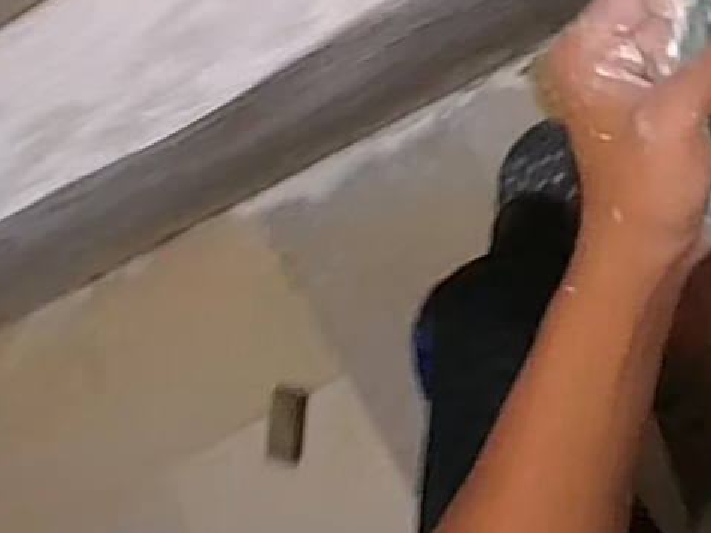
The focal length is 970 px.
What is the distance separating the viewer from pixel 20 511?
5.097 feet

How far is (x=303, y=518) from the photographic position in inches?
53.97

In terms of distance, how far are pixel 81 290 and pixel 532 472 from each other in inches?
39.27

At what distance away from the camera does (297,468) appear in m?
1.359

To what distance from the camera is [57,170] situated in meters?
0.613

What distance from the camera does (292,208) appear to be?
125.5 centimetres

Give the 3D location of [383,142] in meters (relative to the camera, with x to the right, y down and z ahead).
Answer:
(0.041, -0.156, 1.206)

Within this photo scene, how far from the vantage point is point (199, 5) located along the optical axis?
56.2 cm

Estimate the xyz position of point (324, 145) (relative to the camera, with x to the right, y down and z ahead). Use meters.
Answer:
(-0.030, -0.153, 1.221)

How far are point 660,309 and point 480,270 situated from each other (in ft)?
1.304

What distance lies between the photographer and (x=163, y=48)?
57.5 centimetres

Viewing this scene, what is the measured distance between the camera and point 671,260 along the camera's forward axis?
15.07 inches

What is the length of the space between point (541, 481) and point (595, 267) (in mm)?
98

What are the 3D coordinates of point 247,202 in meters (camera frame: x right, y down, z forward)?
(-0.124, -0.085, 1.254)

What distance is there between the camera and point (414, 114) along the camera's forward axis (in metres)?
1.182
